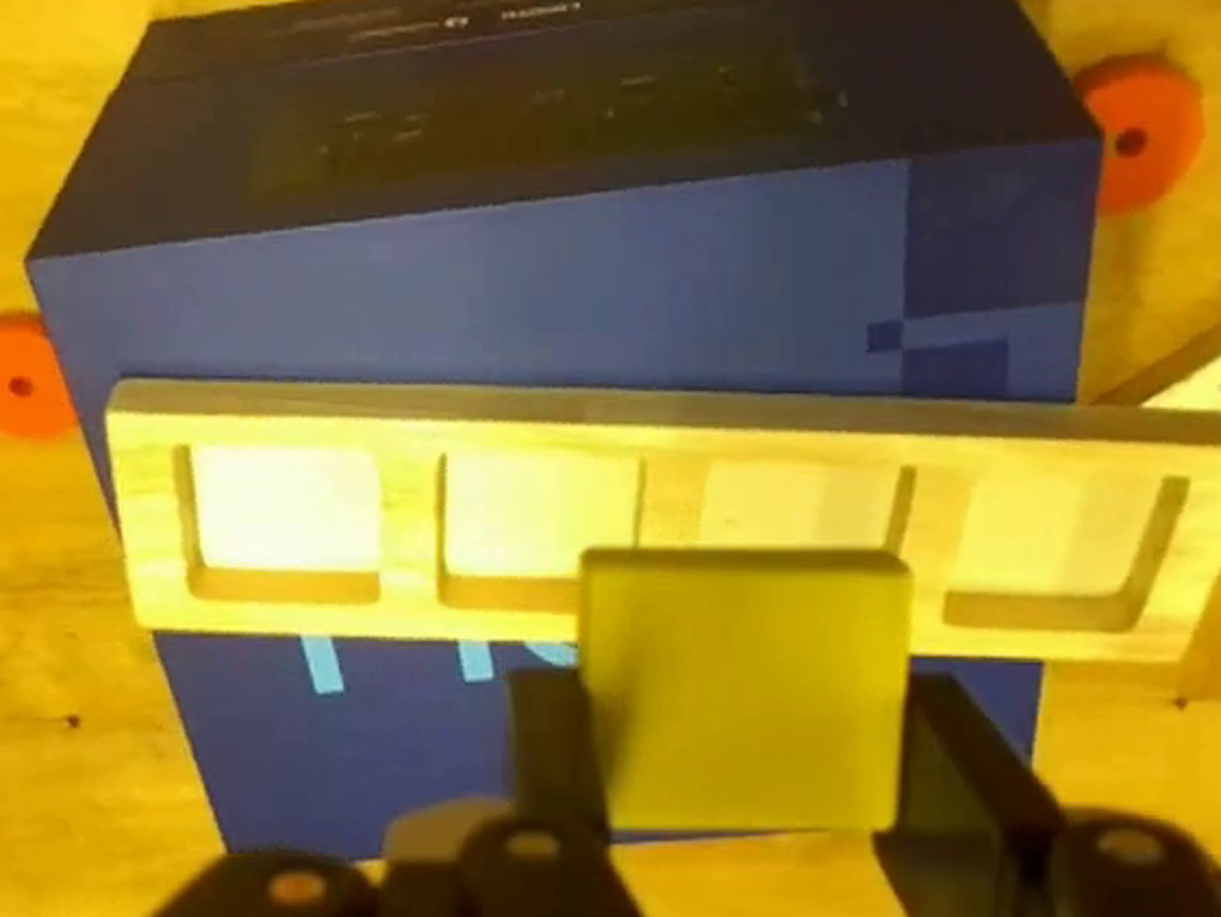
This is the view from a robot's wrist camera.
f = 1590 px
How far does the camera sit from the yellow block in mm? 162 millimeters
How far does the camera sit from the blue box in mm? 290 millimeters
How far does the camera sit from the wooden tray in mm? 310 millimeters
